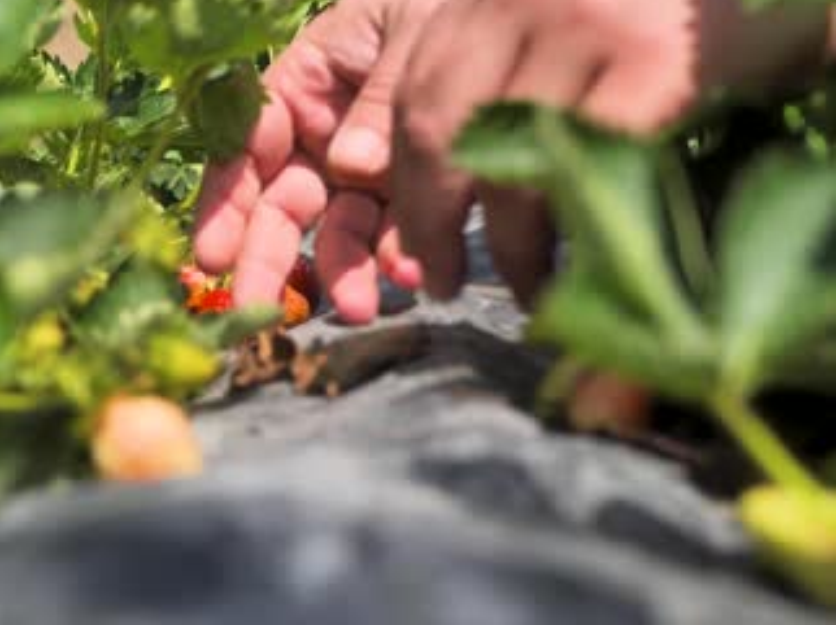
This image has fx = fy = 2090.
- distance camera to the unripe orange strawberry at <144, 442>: 48.0 centimeters
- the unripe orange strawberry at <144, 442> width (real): 2.5 centimeters
